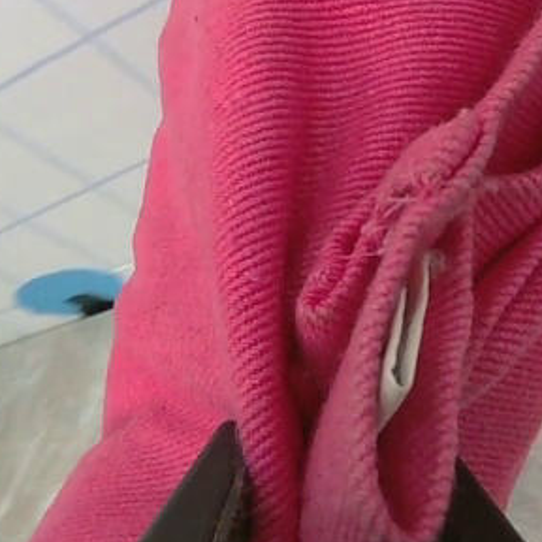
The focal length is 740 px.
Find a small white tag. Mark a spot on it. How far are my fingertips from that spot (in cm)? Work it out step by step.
Where the fingertips would meet: pixel (325, 461), depth ≈ 9.5 cm
Small white tag: pixel (405, 337), depth ≈ 8.3 cm
Ahead = object depth - fingertip depth = 8.3 - 9.5 = -1.2 cm
Right of the fingertips ≈ 0.9 cm
Down from the fingertips ≈ -1.8 cm
Straight-line distance = √(ahead² + right² + down²) = √((-1.2)² + 0.9² + (-1.8)²) = 2.3 cm
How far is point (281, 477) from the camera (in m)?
0.07
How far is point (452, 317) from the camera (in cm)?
8.5
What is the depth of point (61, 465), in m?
0.48
